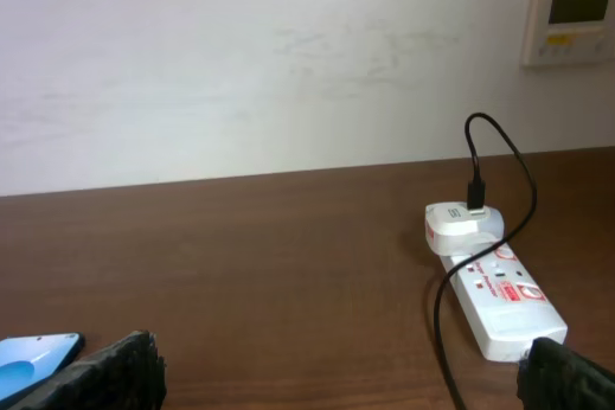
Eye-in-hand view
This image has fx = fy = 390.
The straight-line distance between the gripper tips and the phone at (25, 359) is 0.340 m.
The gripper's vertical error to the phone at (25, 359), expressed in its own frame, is 0.162 m down.
